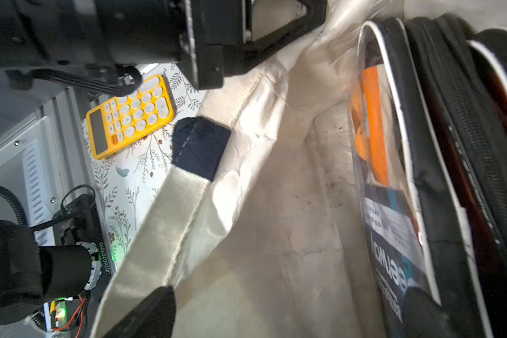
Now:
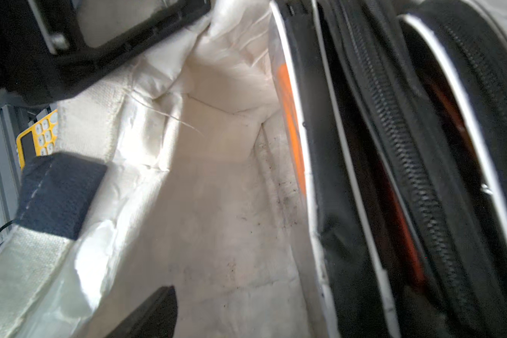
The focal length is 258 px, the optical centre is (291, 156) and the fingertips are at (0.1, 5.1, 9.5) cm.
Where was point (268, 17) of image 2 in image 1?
[357, 31]
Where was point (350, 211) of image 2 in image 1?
[435, 166]
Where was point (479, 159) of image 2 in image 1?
out of view
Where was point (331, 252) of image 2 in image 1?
[422, 192]
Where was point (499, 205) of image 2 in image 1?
out of view
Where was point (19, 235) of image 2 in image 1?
[175, 172]
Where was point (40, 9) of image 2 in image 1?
[245, 13]
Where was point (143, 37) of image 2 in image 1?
[284, 38]
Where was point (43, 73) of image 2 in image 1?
[236, 55]
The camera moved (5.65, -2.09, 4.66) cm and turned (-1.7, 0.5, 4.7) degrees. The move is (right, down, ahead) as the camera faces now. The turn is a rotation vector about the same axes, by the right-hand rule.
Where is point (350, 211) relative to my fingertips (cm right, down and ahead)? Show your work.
Same point in image 1: (435, 166)
Lens distortion: small
With the camera's turn undone = (435, 166) rotated by (1.7, -0.5, -4.7) degrees = (432, 147)
Shift in x = 432 - 350 = 82 px
Pixels from centre = 432 - 291 = 141 px
Depth = (focal length · move right - pixels from centre · move ahead) / shift = (258 · 5.65 - 141 · 4.66) / 82 = (1457.7 - 657.06) / 82 = 800.64 / 82 = 9.8 cm
Right of the camera = (x - centre x) · depth / focal length = (350 - 291) · 9.8 / 258 = 2.2 cm
Down from the camera = (y - centre y) · depth / focal length = (211 - 156) · 9.8 / 258 = 2.1 cm
Offset = (right, down, depth) - fingertips = (2.2, 2.1, 9.8) - (0.1, 5.1, 9.5) = (2.1, -3.0, 0.3) cm
Between the fingers? no
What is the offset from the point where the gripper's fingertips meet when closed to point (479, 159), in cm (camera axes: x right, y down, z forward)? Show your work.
Same point in image 1: out of view, so can't triangulate
Depth by eye ≈ 8.5 cm
Right of the camera = (x - centre x) · depth / focal length = (479 - 291) · 8.5 / 258 = 6.2 cm
Down from the camera = (y - centre y) · depth / focal length = (159 - 156) · 8.5 / 258 = 0.1 cm
Offset = (right, down, depth) - fingertips = (6.2, 0.1, 8.5) - (0.1, 5.1, 9.5) = (6.1, -5.0, -1.0) cm
Between the fingers? no
